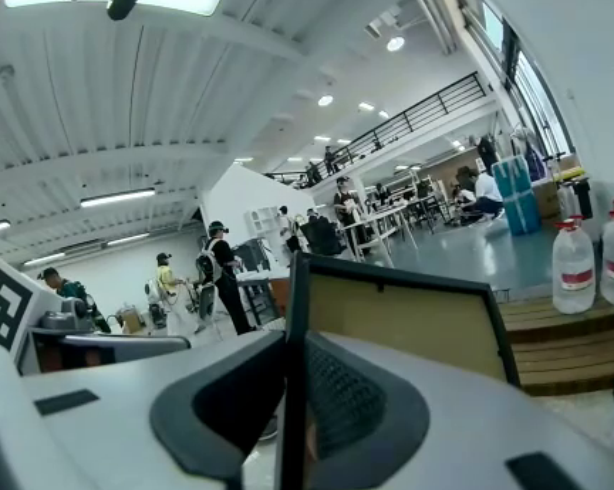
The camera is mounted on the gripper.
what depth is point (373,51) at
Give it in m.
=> 4.91 meters
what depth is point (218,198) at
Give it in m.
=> 4.64 meters
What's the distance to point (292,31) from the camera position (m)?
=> 1.42 meters
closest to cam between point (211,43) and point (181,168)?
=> point (211,43)
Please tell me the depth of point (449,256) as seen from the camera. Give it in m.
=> 2.33 meters
